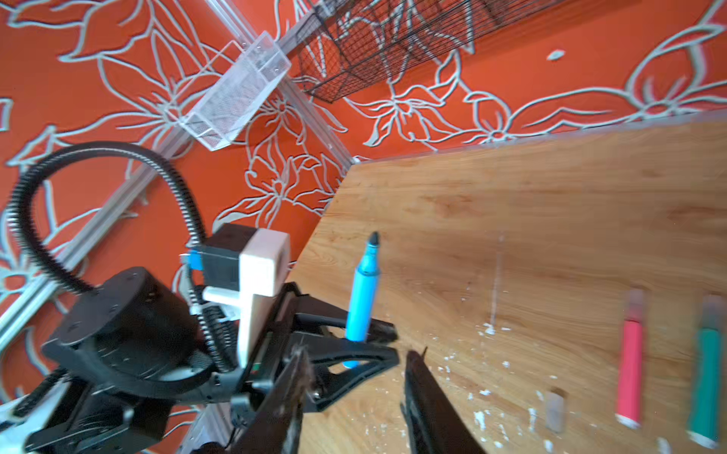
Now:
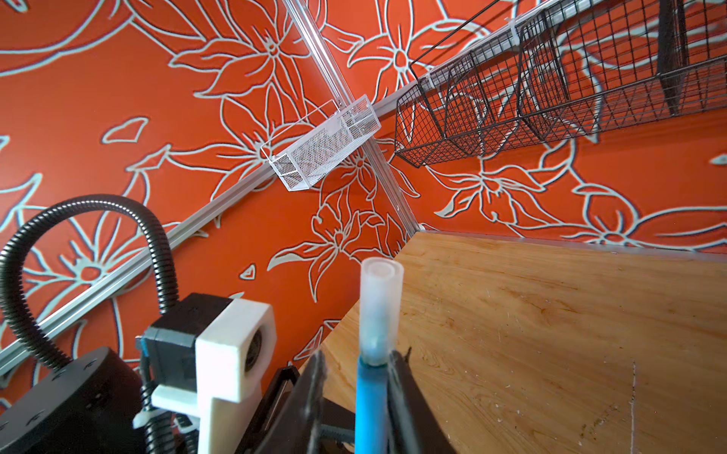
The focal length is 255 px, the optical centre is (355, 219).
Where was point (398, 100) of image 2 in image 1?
[297, 34]
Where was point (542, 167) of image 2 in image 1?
[438, 83]
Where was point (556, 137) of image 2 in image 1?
[441, 52]
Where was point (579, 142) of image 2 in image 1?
[461, 54]
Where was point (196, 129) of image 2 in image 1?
[79, 102]
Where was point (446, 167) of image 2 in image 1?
[363, 97]
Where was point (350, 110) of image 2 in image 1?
[256, 49]
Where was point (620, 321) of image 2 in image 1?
[496, 199]
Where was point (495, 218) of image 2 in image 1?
[413, 138]
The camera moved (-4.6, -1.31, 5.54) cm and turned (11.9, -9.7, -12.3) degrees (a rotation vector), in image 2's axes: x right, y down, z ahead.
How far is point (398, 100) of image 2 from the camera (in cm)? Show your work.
In image 1: (297, 34)
Lens distortion: small, but non-square pixels can throw off triangulation
Depth by eye ≈ 58.6 cm
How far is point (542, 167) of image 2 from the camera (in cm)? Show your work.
In image 1: (438, 83)
Lens distortion: small, but non-square pixels can throw off triangulation
Depth by eye ≈ 49.1 cm
